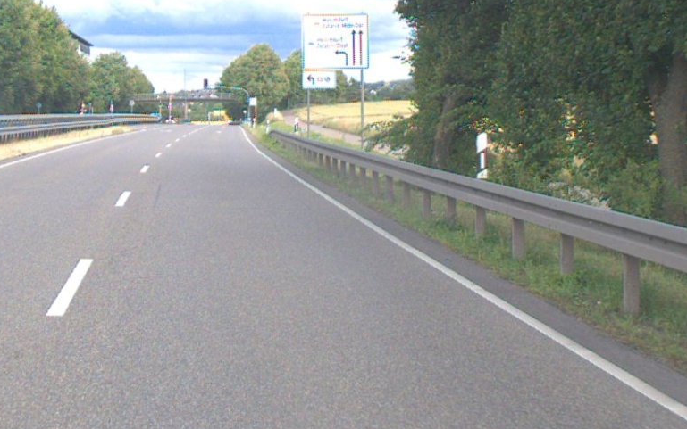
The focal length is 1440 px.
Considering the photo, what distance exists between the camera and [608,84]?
20977mm

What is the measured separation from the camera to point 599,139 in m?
20.6

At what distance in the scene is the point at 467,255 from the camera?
51.5 feet

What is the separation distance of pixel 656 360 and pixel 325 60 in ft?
149

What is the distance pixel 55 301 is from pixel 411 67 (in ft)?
90.6

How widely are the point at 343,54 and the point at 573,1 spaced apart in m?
34.0

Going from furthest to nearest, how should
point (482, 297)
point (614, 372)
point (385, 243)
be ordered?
point (385, 243)
point (482, 297)
point (614, 372)

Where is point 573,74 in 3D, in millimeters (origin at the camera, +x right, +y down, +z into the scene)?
(3357, -1965, 21426)

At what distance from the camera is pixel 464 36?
3352 cm

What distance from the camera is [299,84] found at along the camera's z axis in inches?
2130

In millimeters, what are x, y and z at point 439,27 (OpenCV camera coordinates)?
(2420, -4478, 36302)

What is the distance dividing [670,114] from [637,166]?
85 centimetres

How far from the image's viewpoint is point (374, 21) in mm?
53938

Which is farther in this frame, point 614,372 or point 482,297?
point 482,297

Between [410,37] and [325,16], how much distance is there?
15.1 metres

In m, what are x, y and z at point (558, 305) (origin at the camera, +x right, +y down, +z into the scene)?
(1.71, 0.69, 11.87)

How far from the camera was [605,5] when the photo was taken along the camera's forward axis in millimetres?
20397

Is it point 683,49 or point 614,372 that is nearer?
point 614,372

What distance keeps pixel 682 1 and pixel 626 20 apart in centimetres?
160

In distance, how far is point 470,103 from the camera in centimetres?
2957

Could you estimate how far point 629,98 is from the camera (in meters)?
19.0

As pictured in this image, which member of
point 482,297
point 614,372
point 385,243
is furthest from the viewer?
point 385,243
